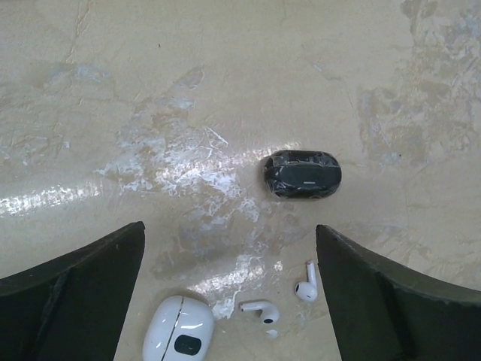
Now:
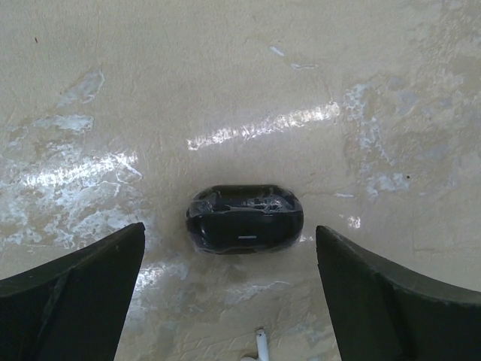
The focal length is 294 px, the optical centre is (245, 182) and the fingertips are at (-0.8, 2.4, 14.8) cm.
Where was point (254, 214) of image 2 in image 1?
[314, 167]
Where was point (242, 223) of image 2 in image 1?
[306, 172]
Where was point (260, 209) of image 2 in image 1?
[318, 163]
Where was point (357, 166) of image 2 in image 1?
[368, 146]
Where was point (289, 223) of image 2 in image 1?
[336, 174]
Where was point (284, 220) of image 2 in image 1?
[332, 172]
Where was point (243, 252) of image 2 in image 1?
[303, 196]
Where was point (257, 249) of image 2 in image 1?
[315, 192]
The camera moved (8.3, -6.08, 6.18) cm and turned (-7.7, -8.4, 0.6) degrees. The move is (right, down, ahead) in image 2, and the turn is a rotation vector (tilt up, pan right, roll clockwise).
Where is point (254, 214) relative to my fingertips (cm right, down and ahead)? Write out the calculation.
In image 1: (314, 167)
Lens distortion: small
Without the rotation = (314, 167) rotated by (7.7, 8.4, -0.6) degrees = (363, 124)
Parallax in x = 363 - 254 = 109 px
Pixels from centre = 363 - 245 = 118 px
Depth = (focal length * move right - pixels from centre * move ahead) / parallax = (294 * 8.3 - 118 * 6.18) / 109 = (2440.2 - 729.24) / 109 = 1710.96 / 109 = 15.7 cm
Right of the camera = (x - centre x) * depth / focal length = (254 - 245) * 15.7 / 294 = 0.5 cm
Down from the camera = (y - centre y) * depth / focal length = (214 - 182) * 15.7 / 294 = 1.7 cm
Offset = (right, down, depth) - fingertips = (0.5, 1.7, 15.7) - (-0.8, 2.4, 14.8) = (1.3, -0.7, 0.9) cm
If I closed now, would that point be between the fingertips? maybe
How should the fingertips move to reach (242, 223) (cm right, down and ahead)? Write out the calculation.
In image 1: (306, 172)
Lens distortion: small
Without the rotation = (306, 172) rotated by (7.7, 8.4, -0.6) degrees = (354, 130)
Parallax in x = 354 - 242 = 112 px
Pixels from centre = 354 - 245 = 109 px
Depth = (focal length * move right - pixels from centre * move ahead) / parallax = (294 * 8.3 - 109 * 6.18) / 112 = (2440.2 - 673.62) / 112 = 1766.58 / 112 = 15.8 cm
Right of the camera = (x - centre x) * depth / focal length = (242 - 245) * 15.8 / 294 = -0.2 cm
Down from the camera = (y - centre y) * depth / focal length = (223 - 182) * 15.8 / 294 = 2.2 cm
Offset = (right, down, depth) - fingertips = (-0.2, 2.2, 15.8) - (-0.8, 2.4, 14.8) = (0.6, -0.2, 1.0) cm
If I closed now, would that point be between the fingertips? maybe
